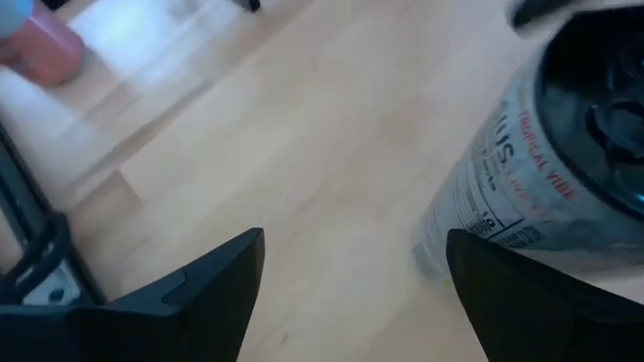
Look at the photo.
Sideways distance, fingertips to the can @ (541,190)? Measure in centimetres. Right: 4.0cm.
